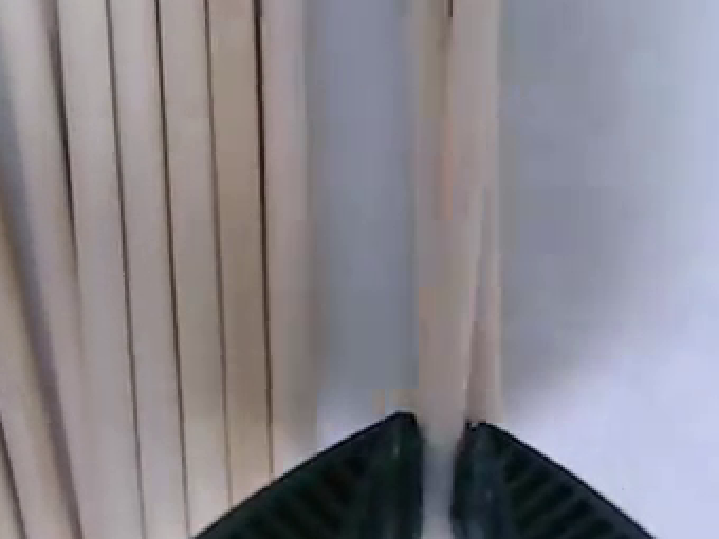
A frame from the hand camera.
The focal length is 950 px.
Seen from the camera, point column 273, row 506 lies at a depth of 112 millimeters.
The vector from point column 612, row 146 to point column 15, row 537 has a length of 104 millimeters.
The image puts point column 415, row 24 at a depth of 133 millimeters.
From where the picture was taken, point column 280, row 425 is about 143 millimeters away.
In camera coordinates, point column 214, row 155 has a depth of 135 millimeters.
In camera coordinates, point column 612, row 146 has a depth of 135 millimeters.
